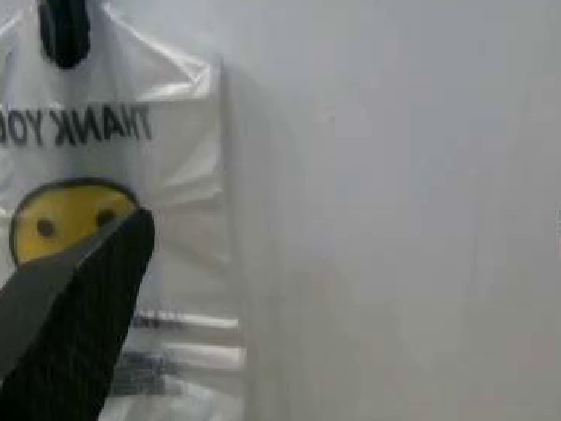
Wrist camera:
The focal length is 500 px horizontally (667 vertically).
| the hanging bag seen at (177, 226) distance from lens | 0.478m |
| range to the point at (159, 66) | 0.450m |
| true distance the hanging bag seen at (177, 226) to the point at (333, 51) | 0.194m |
